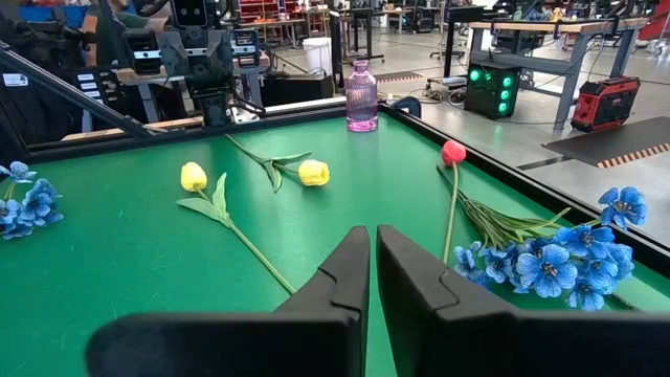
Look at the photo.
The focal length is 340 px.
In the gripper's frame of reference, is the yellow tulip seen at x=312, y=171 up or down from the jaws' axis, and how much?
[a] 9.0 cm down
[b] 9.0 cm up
a

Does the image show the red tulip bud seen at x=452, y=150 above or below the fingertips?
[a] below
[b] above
b

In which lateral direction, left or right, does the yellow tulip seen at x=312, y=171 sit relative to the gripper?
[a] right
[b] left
b

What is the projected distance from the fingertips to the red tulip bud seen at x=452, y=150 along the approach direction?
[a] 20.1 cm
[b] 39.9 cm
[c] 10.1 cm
b

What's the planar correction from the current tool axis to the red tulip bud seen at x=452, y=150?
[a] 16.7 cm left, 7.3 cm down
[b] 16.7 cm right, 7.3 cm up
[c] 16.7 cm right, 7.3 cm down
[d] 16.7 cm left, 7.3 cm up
c

